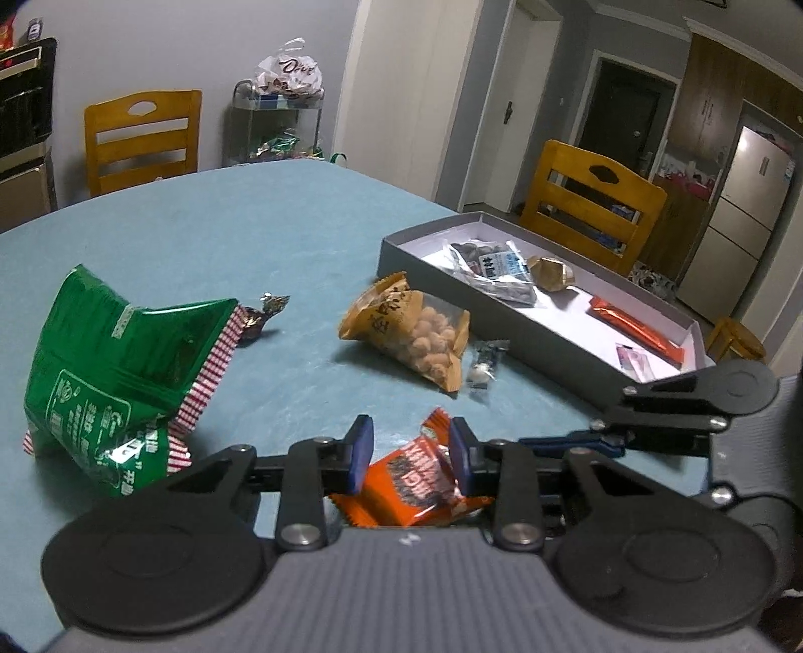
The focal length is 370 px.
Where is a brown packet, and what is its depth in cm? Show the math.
Location: (425, 332)
Edges: (357, 298), (464, 351)
Span in the image = sqrt((464 - 357)**2 + (351 - 298)**2) = 119 px
Physical span ~ 8.5 cm
Depth = focal length * physical span / span in the image = 370 * 8.5 / 119 = 26.4 cm
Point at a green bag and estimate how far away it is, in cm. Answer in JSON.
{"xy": [121, 382], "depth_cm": 11.6}
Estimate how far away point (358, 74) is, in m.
1.588
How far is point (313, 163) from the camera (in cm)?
69.2
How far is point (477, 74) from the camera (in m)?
2.159
